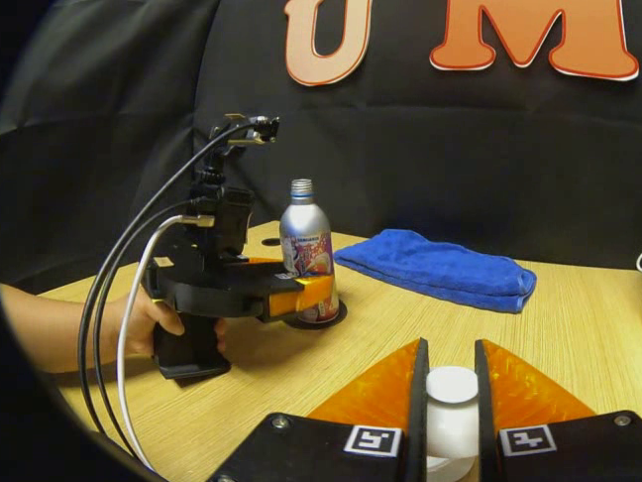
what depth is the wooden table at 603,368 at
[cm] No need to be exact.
21 centimeters

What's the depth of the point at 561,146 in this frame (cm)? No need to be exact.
38 centimeters

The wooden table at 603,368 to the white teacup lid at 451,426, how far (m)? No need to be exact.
0.28 meters

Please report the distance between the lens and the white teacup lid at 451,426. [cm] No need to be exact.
9 centimeters

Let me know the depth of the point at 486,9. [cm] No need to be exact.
34 centimeters

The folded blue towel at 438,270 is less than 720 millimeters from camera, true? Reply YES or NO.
YES

